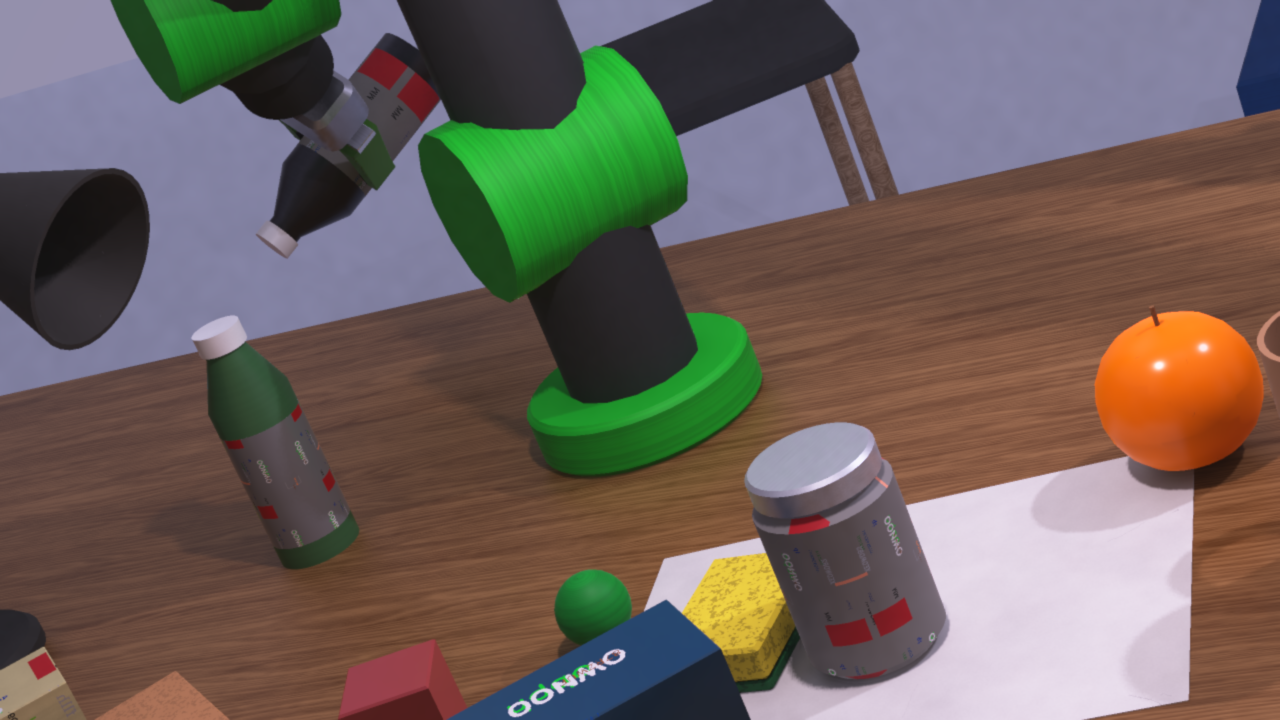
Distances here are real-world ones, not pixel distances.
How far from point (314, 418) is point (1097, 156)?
22.45 inches

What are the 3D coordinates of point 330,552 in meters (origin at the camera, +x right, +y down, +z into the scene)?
(-0.189, 0.117, 1.455)

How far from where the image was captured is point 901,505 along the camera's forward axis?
1.089 metres

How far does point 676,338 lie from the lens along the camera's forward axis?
142.0 centimetres

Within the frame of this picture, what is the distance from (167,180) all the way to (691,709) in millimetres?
4471

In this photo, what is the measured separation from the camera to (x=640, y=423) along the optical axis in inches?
54.71

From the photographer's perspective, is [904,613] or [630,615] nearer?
[904,613]

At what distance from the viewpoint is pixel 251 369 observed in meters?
1.420

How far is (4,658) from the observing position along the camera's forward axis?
4.780 feet

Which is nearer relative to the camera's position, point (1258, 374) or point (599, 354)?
point (1258, 374)

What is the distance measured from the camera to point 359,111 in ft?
5.545

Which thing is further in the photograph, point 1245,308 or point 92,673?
point 92,673

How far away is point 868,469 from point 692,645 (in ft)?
0.369

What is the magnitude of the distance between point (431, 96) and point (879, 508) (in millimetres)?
814

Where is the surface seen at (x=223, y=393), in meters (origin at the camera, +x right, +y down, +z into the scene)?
(-0.247, 0.020, 1.418)

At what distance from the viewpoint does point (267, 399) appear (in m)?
1.419

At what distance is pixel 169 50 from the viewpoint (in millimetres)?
1509
